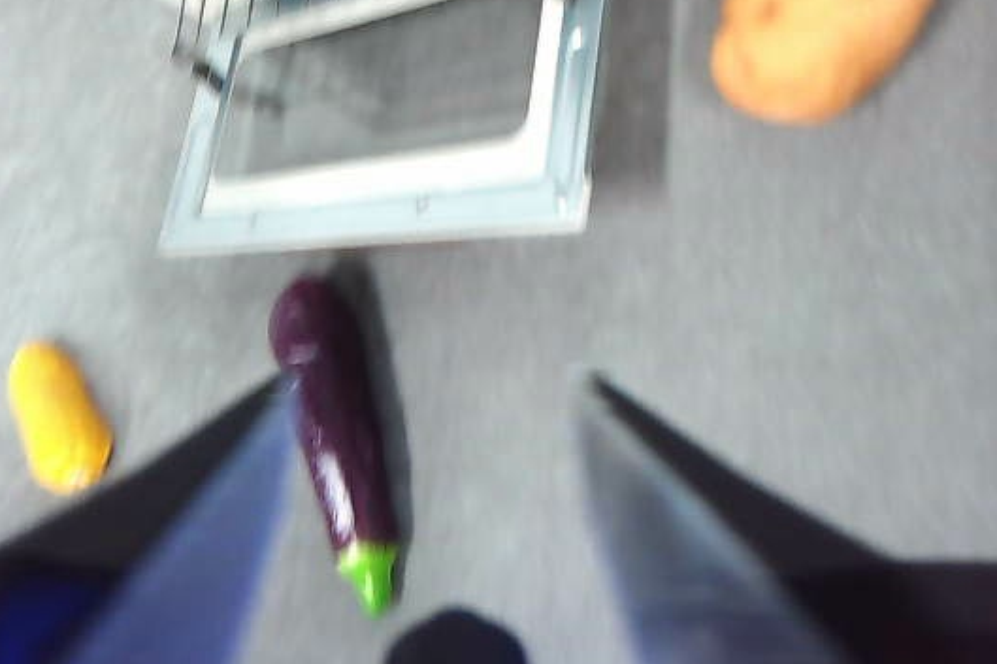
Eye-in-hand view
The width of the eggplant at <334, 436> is 4.0 cm.
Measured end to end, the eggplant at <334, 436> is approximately 17.0 cm.
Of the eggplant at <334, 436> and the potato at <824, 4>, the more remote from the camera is the eggplant.
